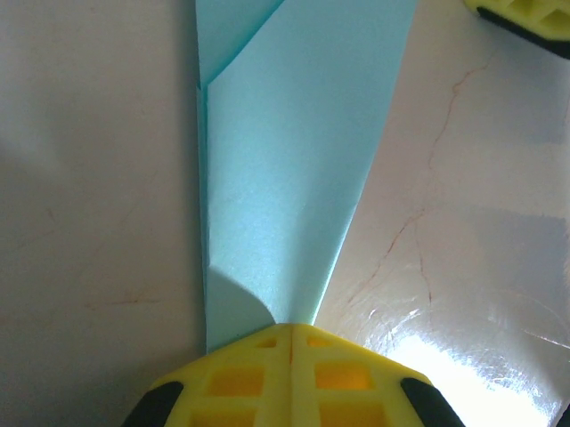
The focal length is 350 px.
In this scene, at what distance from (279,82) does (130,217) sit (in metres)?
0.045

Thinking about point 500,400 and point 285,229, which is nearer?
point 285,229

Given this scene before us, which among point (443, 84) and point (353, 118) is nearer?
point (353, 118)

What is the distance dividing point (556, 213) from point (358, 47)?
174mm

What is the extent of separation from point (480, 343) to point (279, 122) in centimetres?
15.2

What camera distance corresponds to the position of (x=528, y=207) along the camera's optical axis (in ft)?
0.568

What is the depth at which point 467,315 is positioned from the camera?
0.154 metres

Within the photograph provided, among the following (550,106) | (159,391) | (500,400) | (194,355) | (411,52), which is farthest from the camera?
(500,400)

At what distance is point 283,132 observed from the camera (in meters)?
0.085

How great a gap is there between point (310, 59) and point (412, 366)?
11.8cm

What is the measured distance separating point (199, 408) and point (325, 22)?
0.291ft

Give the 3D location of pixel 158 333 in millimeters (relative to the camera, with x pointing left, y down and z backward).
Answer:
(27, 26, -75)

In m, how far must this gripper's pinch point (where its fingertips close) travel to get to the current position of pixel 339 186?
0.045

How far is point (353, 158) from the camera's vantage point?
0.100 metres

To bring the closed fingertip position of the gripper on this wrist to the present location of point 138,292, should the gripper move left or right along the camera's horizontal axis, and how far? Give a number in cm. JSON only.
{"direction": "left", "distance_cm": 3.2}

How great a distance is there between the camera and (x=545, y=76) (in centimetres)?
16.1

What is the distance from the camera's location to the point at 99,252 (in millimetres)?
66

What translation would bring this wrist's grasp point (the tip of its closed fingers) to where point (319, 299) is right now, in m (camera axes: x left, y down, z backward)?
(-0.008, -0.010, -0.007)

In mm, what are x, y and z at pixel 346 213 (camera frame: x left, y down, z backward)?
(-18, 0, -101)

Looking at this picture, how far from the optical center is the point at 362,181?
0.103 m

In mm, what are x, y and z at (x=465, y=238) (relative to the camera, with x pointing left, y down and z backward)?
(-73, 11, -142)

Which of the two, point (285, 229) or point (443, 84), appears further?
point (443, 84)

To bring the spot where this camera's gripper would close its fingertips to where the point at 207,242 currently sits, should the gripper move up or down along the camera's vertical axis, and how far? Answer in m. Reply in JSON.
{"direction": "up", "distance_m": 0.028}

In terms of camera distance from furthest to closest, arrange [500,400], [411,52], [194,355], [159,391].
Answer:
[500,400], [411,52], [194,355], [159,391]

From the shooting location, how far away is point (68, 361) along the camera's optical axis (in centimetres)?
6.6

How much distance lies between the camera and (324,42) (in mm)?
88

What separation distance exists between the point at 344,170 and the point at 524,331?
0.174 m
